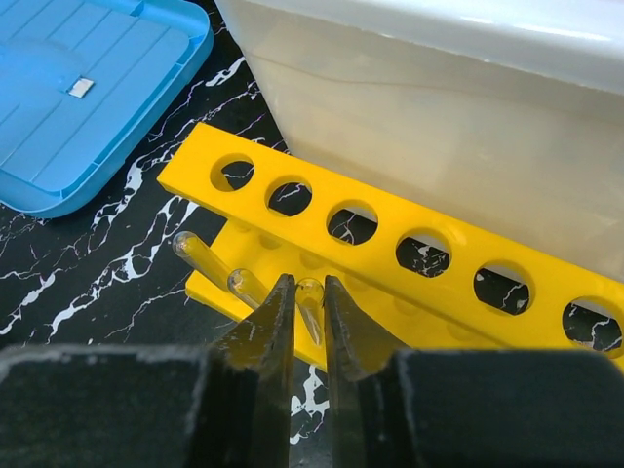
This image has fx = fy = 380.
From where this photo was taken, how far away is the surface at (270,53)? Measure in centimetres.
14.6 cm.

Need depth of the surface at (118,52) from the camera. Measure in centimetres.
35.9 cm.

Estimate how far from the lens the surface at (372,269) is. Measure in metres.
0.152 m.

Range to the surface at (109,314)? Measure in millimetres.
261 mm.

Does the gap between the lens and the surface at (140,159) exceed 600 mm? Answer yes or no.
No.

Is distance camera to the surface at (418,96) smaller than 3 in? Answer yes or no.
No.

